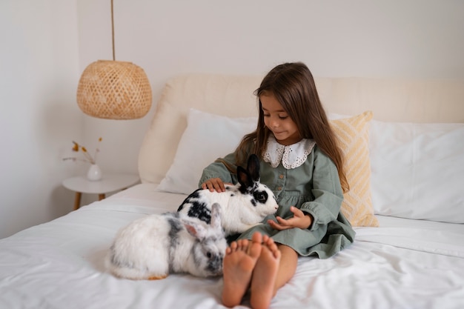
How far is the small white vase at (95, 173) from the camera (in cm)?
214.5
